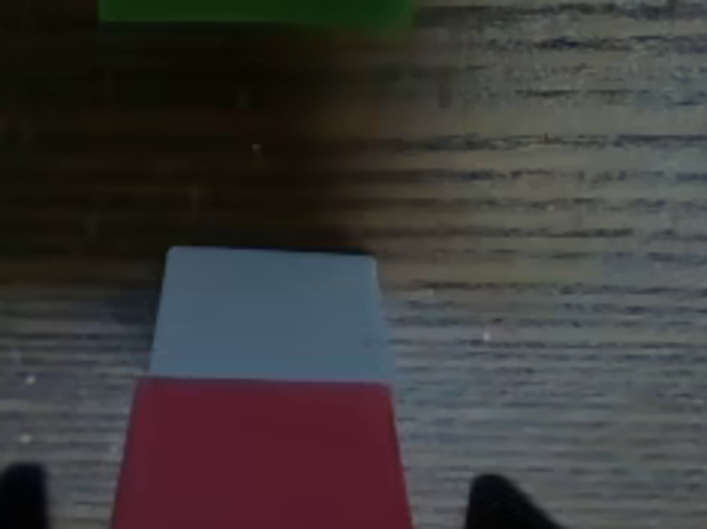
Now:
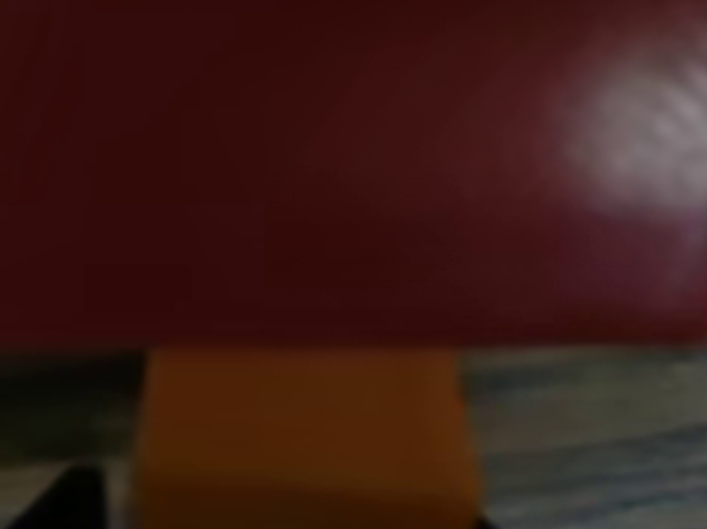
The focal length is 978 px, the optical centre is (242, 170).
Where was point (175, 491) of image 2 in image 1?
moved
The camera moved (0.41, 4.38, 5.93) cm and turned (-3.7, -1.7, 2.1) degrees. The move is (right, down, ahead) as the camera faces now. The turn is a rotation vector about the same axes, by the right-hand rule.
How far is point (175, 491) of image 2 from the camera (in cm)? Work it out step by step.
Match in image 1: it moved, so can't triangulate
Estimated depth ≈ 7.6 cm
